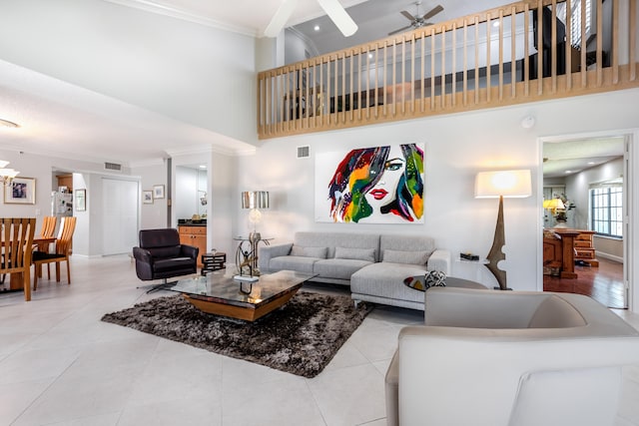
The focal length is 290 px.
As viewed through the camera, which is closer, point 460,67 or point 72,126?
point 72,126

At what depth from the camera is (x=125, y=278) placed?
15.6ft

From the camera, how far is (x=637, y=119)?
3189mm

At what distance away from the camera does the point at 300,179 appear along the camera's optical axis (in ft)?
16.9

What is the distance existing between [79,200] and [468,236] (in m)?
8.81

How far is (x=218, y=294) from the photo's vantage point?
8.54ft

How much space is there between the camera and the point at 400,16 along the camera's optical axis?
19.9 ft

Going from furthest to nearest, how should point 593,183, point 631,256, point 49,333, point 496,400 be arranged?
point 593,183 → point 631,256 → point 49,333 → point 496,400

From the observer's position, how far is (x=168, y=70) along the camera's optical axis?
380 centimetres

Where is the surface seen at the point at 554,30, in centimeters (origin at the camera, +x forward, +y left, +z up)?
(337, -276, 214)

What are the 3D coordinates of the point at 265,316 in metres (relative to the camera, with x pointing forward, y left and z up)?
(2.88, 0.54, -1.04)

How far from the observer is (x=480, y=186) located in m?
3.47

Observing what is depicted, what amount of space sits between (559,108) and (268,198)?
4251mm

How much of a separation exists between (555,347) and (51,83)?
13.9ft

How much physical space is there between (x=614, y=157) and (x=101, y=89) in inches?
363

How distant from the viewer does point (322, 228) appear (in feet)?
16.2

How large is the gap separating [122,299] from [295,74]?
434 centimetres

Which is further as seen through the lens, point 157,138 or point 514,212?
point 157,138

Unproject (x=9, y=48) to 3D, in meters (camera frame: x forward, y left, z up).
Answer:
(2.47, 2.66, 1.41)

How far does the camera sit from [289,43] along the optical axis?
626 centimetres

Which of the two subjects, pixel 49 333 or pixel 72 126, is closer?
pixel 49 333

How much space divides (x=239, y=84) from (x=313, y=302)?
3901 mm

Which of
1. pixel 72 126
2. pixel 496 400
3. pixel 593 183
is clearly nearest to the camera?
pixel 496 400
